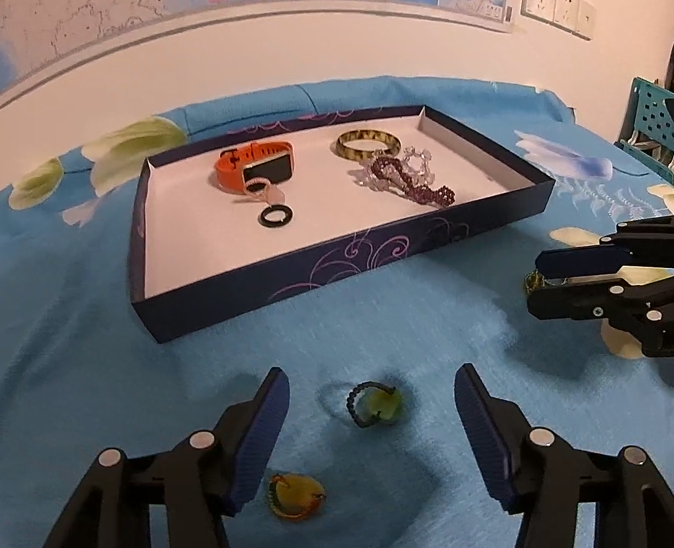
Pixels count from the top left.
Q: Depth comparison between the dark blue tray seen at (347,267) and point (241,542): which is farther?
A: The dark blue tray seen at (347,267).
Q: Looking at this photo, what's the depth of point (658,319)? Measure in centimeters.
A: 8.6 cm.
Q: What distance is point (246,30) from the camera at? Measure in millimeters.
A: 292 mm.
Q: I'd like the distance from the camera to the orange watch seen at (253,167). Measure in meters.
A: 0.239 m.
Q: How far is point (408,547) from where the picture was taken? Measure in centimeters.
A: 9.1 cm.
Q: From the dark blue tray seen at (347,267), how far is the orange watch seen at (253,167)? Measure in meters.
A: 0.116 m.
